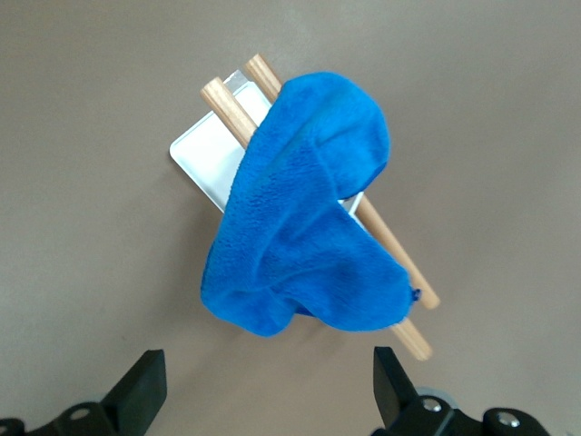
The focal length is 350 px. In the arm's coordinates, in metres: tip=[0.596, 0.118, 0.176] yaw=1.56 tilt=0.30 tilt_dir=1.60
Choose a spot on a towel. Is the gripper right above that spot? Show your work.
Towel: at (304, 226)
Spot straight below the gripper: (247, 310)
Offset right in the picture: about 0.026 m
Offset up in the picture: about 0.057 m
Picture right, in the arm's axes = (cos(yaw), sin(yaw)) = (cos(1.56), sin(1.56)) = (0.011, 1.000)
Picture up, in the arm's axes = (-sin(yaw), cos(yaw)) = (-1.000, 0.011)
Move = offset right * picture right + offset up * picture up = 0.026 * (0.011, 1.000) + 0.057 * (-1.000, 0.011) = (-0.057, 0.027) m
Target = tip + move = (0.596, 0.118) + (-0.057, 0.027) = (0.539, 0.145) m
Length of the move = sqrt((-0.057)^2 + 0.027^2) = 0.063 m
Lined up (within 0.02 m)? 0.063 >= 0.02, so no
